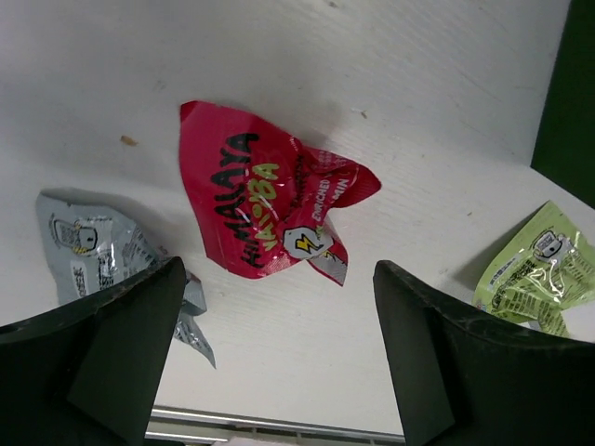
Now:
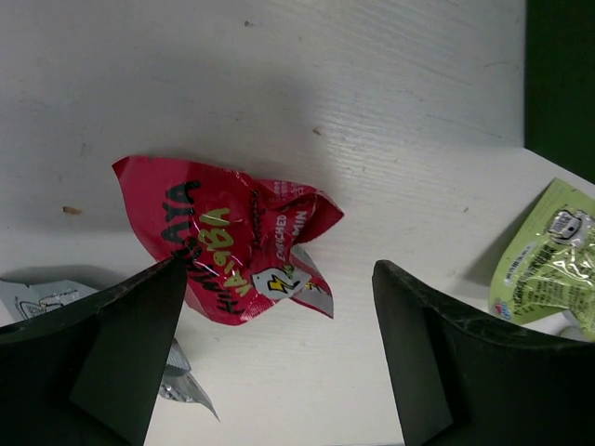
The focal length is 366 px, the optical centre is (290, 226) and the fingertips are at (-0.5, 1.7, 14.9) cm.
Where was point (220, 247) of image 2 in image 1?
[264, 198]
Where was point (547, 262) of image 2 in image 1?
[526, 275]
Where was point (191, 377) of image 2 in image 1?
[196, 323]
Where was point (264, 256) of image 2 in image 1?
[300, 214]
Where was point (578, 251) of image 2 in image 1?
[555, 270]
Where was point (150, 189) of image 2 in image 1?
[211, 133]
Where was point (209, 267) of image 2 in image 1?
[247, 216]
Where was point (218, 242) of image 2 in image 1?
[263, 193]
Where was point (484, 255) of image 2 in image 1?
[475, 260]
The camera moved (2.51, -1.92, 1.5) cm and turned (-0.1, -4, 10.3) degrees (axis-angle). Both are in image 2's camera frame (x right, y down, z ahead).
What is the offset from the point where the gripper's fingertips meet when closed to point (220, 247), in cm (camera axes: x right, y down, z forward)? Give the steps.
Match in image 1: (264, 198)
Lens distortion: small
Without the rotation = (264, 198) rotated by (0.1, 4, -10.3) degrees = (285, 200)
Shift in x = 285 - 220 = 65 px
Pixels from centre = 285 - 290 = -5 px
Depth = (focal length · move right - pixels from centre · move ahead) / shift = (366 · 2.51 - (-5) · 1.5) / 65 = (918.66 - (-7.5)) / 65 = 926.16 / 65 = 14.2 cm
Right of the camera = (x - centre x) · depth / focal length = (220 - 290) · 14.2 / 366 = -2.7 cm
Down from the camera = (y - centre y) · depth / focal length = (247 - 226) · 14.2 / 366 = 0.8 cm
From the fingertips = (right, down, depth) - fingertips = (-2.7, 0.8, 14.2) - (-0.5, 1.7, 14.9) = (-2.2, -0.9, -0.7) cm
Between the fingers? maybe
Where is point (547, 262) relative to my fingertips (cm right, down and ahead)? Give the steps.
Match in image 1: (526, 275)
Lens distortion: small
Without the rotation = (526, 275) rotated by (0.1, 4, -10.3) degrees = (569, 229)
Shift in y = 229 - 262 = -33 px
Pixels from centre = 229 - 226 = 3 px
Depth = (focal length · move down - pixels from centre · move ahead) / shift = (366 · (-1.92) - 3 · 1.5) / (-33) = (-702.72 - 4.5) / (-33) = -707.22 / (-33) = 21.4 cm
Right of the camera ≈ 15.2 cm
Down from the camera ≈ 2.1 cm
From the fingertips = (right, down, depth) - fingertips = (15.2, 2.1, 21.4) - (-0.5, 1.7, 14.9) = (15.7, 0.4, 6.5) cm
Between the fingers? no
